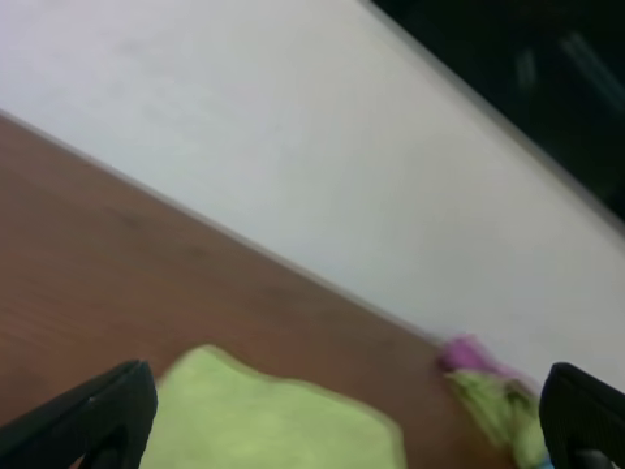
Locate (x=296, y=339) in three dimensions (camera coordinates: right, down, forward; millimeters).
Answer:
(-20, 132, 534)

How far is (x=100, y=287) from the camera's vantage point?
0.407m

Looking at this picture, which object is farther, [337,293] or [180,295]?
[337,293]

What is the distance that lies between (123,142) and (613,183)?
915 millimetres

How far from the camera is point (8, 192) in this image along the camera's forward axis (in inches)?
17.19

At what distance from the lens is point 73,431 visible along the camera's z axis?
0.072m

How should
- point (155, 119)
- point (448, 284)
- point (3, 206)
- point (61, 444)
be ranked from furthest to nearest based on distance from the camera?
point (448, 284) > point (155, 119) > point (3, 206) > point (61, 444)

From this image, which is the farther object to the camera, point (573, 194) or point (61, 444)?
point (573, 194)

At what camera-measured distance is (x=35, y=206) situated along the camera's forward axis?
44.5 cm

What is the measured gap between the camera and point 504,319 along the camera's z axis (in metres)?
0.834

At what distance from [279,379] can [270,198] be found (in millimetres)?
298

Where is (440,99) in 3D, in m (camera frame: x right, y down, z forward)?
(0.195, -0.205, 0.629)

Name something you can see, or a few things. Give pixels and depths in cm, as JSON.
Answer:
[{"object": "cloth", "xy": [276, 424], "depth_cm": 39.4}]

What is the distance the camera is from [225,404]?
14.86 inches

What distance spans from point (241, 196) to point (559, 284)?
25.46 inches

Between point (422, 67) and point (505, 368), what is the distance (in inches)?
26.22

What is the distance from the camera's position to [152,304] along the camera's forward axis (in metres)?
0.430

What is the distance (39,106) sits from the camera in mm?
572
